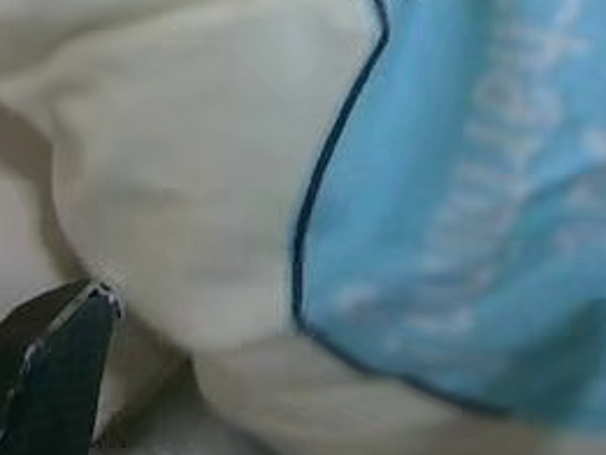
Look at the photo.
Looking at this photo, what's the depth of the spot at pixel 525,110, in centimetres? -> ~13.5 cm
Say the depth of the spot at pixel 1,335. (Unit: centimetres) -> ~9.8 cm
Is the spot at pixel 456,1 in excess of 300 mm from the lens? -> No
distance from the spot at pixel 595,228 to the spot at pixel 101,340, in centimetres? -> ~7.4 cm
